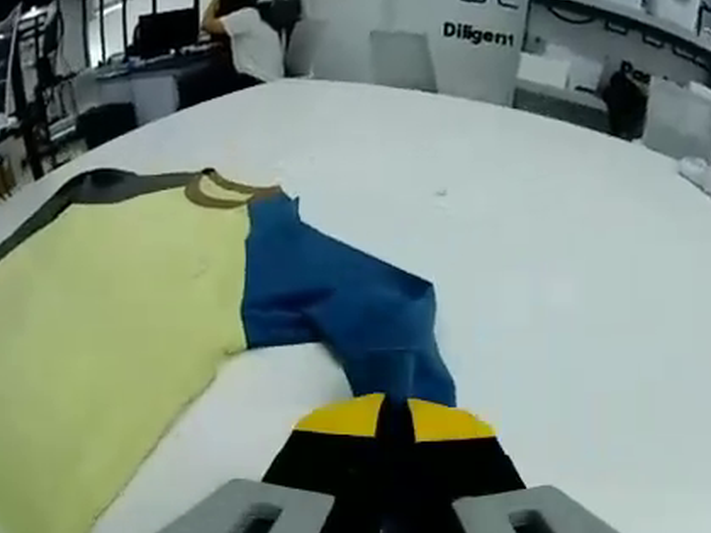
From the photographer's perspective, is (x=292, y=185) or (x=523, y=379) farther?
(x=292, y=185)

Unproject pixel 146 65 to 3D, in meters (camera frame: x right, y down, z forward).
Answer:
(-1.562, -1.398, 1.971)

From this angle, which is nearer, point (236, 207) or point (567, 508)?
point (567, 508)

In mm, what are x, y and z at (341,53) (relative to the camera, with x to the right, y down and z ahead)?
(-115, -1393, 2058)

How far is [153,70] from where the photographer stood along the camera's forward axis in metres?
1.753

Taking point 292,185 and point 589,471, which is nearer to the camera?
point 589,471

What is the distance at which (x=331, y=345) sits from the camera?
234 millimetres

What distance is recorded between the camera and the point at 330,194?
406 millimetres

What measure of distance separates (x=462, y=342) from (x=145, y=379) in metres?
0.222

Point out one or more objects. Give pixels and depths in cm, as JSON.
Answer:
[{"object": "blue sleeve", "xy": [341, 302], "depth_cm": 25.1}]

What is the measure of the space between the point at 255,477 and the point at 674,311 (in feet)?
1.227

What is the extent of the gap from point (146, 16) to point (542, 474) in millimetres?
3140

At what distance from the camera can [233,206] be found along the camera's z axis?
0.375 meters

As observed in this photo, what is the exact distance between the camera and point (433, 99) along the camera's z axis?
818 millimetres

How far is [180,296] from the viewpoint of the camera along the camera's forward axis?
267mm

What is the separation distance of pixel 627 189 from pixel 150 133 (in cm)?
91.6

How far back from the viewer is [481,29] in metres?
1.925

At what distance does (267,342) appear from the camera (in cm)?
23.6
